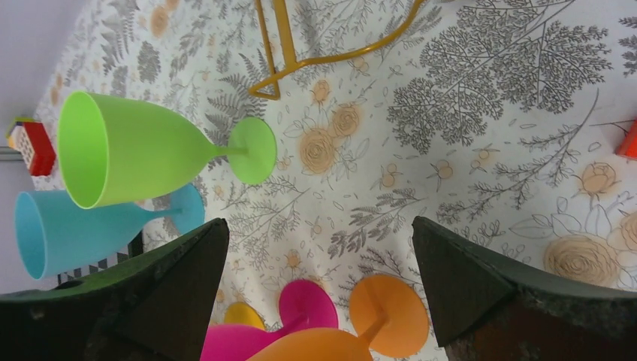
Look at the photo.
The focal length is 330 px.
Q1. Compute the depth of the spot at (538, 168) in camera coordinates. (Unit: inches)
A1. around 8.7 inches

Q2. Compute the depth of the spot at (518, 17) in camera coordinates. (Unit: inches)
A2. around 8.6 inches

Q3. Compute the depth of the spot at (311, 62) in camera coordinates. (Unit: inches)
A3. around 10.3 inches

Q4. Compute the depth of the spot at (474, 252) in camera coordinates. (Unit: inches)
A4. around 3.8 inches

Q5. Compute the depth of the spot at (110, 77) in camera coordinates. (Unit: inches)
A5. around 20.8 inches

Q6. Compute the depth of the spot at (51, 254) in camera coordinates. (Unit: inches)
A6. around 11.1 inches

